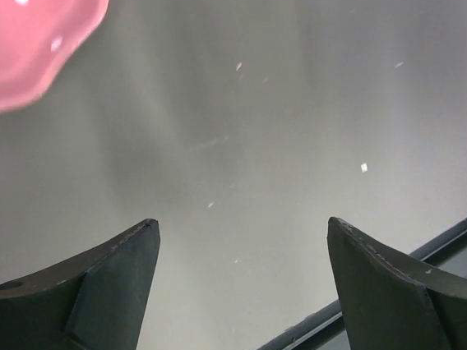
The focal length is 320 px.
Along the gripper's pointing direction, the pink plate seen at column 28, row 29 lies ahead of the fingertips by 6.7 centimeters.
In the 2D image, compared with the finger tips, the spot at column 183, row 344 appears lower.
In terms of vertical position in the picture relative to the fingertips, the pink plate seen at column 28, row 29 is further up.
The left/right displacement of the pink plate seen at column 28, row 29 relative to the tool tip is 9.9 centimeters left.
